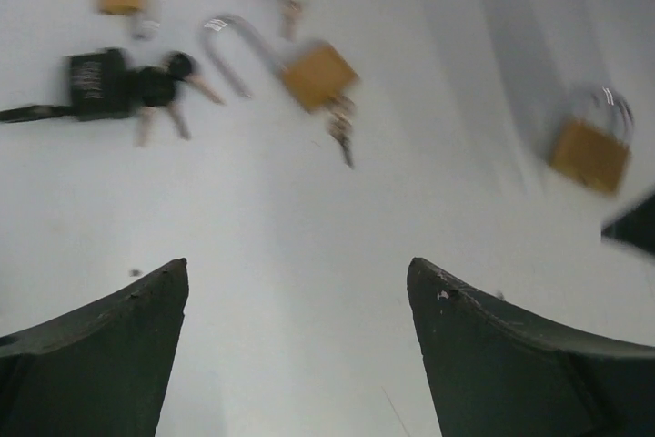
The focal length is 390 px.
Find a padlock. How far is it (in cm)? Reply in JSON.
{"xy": [591, 152], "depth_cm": 34.7}
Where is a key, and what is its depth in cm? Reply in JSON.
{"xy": [178, 63], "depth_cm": 34.0}
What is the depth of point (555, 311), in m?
0.34
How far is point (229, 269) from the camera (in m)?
0.32
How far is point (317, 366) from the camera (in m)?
0.31
